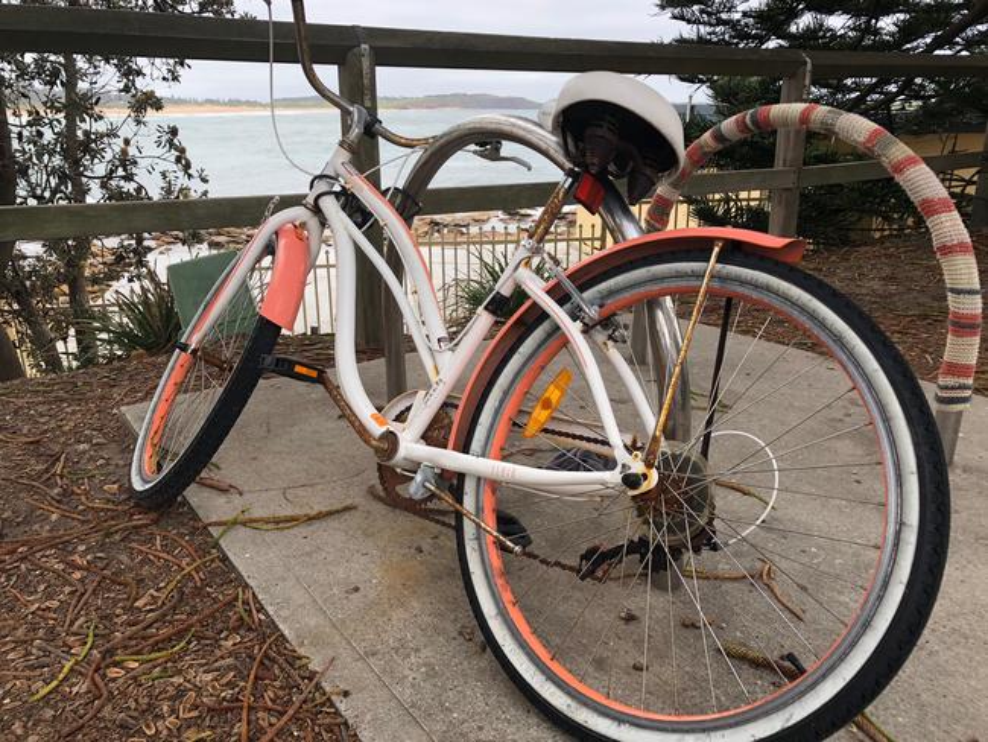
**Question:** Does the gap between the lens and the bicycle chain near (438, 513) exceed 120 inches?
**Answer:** No.

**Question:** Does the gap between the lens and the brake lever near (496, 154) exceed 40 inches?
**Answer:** Yes.

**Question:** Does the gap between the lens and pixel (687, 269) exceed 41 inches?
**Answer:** Yes.

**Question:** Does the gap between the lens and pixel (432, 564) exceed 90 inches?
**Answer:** No.

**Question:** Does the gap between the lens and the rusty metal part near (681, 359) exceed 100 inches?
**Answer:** No.

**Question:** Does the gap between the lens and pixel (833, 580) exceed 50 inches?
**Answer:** Yes.

